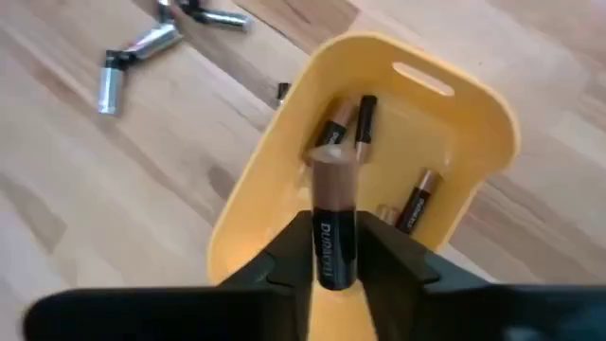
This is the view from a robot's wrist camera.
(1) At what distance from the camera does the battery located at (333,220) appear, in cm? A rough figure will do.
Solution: That's 9 cm.
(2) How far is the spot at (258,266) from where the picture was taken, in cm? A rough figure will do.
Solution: 7 cm.
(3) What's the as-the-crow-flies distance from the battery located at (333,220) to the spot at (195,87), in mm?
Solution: Best guess: 186 mm.
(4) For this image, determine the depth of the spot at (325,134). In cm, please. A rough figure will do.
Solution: Looks like 20 cm.
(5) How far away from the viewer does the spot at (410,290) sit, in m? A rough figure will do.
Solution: 0.06 m from the camera.
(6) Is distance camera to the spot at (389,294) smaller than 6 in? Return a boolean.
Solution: True
